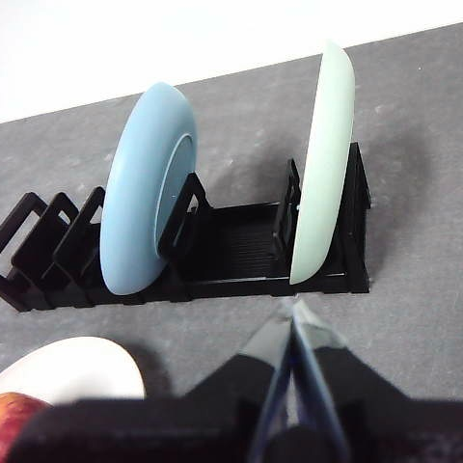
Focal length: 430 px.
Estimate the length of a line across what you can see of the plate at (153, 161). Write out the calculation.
True size ≈ 18.4 cm
Edge pixels: (115, 293), (176, 89)
Size in the image = √((176 − 115)² + (293 − 89)²) = 213 px
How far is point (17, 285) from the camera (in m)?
0.484
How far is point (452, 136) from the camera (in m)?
0.496
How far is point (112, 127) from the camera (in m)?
0.765
